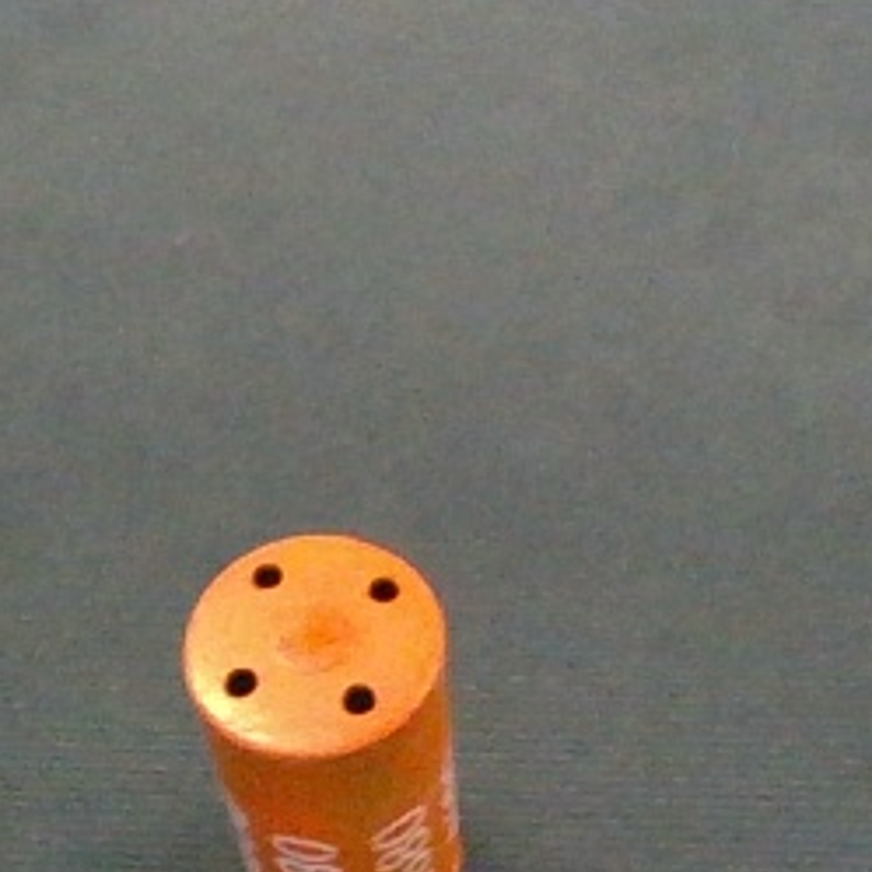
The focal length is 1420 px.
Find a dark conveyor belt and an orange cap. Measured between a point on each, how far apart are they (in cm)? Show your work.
Dark conveyor belt: pixel (628, 71), depth ≈ 52.1 cm
Orange cap: pixel (316, 639), depth ≈ 23.9 cm
Offset in the image plane ≈ 18.8 cm
Depth offset = 52.1 - 23.9 = 28.2 cm
Total distance = sqrt(offset in the image plane^2 + depth offset^2) = sqrt(18.8^2 + 28.2^2) = 33.9 cm
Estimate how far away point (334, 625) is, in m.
0.24
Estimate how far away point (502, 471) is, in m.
0.37
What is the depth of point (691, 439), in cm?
37.5
